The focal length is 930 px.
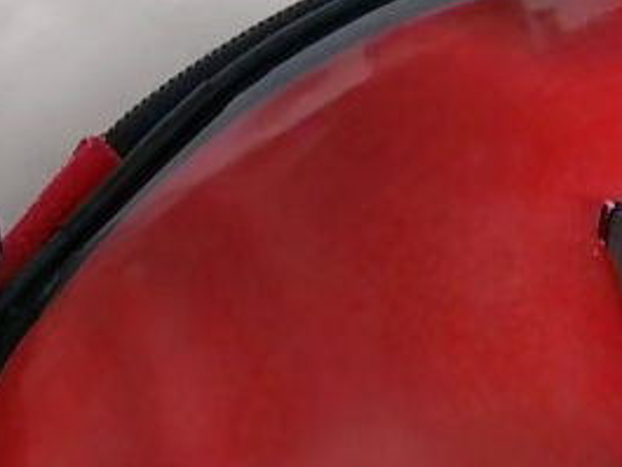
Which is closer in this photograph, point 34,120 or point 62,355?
point 62,355

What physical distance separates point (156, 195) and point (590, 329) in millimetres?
49

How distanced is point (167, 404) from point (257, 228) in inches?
0.87

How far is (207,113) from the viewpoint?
0.107 metres

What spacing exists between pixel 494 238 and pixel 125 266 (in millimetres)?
41

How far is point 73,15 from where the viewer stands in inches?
5.79

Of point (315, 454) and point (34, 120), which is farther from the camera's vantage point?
point (34, 120)

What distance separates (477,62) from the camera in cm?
11.6

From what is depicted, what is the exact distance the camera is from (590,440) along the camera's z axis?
3.84 inches

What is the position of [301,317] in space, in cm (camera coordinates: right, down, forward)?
(-0.1, 0.9, 10.0)

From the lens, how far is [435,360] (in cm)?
10.0

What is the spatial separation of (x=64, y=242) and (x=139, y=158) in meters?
0.013

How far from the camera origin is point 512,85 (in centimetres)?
11.5

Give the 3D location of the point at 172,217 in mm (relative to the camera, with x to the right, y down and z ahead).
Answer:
(-15, -2, 102)

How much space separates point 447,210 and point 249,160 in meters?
0.023

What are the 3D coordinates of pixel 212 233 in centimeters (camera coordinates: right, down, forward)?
(-1.1, 0.0, 10.2)

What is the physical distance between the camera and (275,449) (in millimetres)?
95

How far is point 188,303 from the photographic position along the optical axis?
0.099 m

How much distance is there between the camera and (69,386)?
92 millimetres

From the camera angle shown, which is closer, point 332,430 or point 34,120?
point 332,430

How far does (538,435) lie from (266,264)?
33mm
